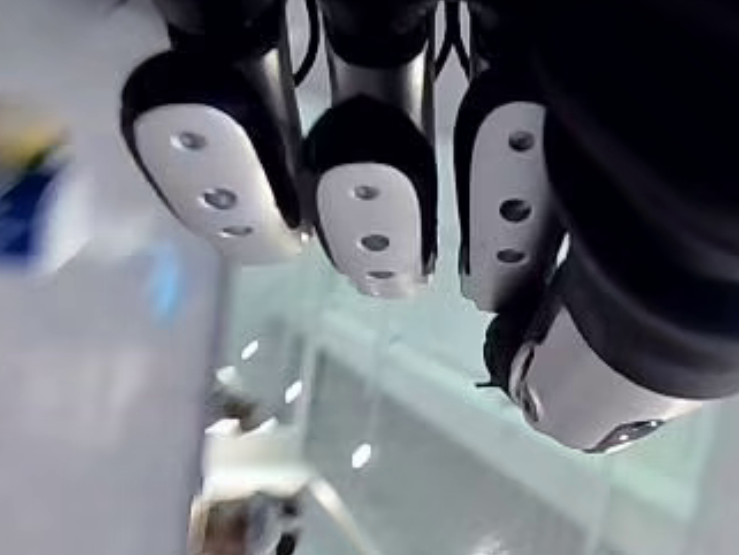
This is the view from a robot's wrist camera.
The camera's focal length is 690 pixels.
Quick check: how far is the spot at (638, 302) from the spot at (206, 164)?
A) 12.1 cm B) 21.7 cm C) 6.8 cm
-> C)
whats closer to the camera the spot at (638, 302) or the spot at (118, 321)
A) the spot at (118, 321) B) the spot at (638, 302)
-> B)
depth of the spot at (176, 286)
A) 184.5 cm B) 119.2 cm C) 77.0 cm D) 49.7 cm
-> D)
